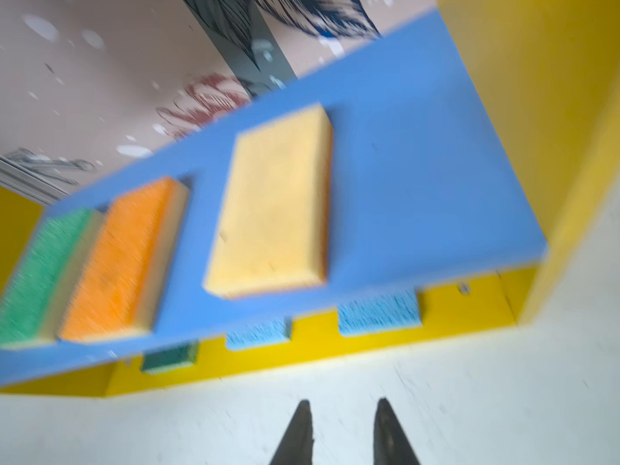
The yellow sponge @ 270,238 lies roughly 0.10 m from the fingertips.
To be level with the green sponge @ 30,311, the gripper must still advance 0.13 m.
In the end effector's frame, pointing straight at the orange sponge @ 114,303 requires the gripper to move down.
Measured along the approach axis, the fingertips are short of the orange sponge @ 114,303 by 0.10 m.
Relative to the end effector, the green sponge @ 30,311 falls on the left.
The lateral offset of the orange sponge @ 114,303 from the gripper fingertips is 0.15 m left.
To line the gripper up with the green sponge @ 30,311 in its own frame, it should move 0.25 m left and 0.06 m down.
